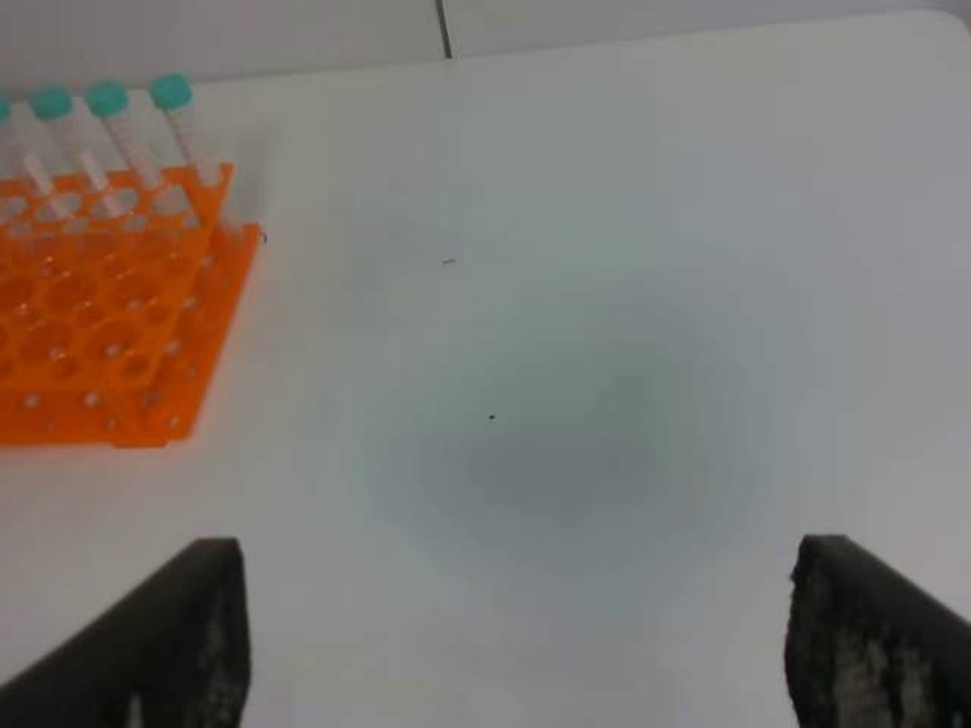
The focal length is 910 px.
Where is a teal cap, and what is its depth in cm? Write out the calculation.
Location: (170, 90)
Endpoints: (152, 98), (189, 85)
Span in pixels = sqrt((189 - 152)^2 + (98 - 85)^2) = 39 px
Actual span ≈ 2.1 cm
Depth = focal length * actual span / span in pixels = 910 * 2.1 / 39 = 49.0 cm
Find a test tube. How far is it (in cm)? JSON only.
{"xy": [52, 105], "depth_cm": 50.2}
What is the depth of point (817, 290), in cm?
49.5
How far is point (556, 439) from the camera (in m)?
0.45
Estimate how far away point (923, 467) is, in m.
0.41
